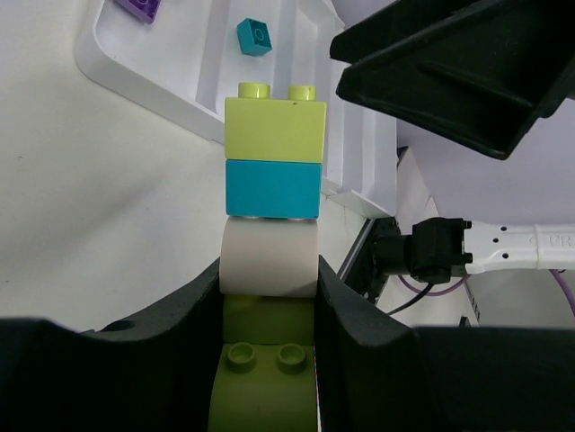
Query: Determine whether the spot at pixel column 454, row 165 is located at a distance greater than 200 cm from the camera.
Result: No.
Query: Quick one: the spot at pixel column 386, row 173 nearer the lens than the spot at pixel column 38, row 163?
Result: No.
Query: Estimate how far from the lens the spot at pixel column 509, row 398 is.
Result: 3.0 cm.
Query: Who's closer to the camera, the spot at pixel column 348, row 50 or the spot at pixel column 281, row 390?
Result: The spot at pixel column 281, row 390.
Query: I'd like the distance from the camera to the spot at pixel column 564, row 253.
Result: 40.9 cm.
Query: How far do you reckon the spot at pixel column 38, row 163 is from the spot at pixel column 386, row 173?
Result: 49.7 cm.
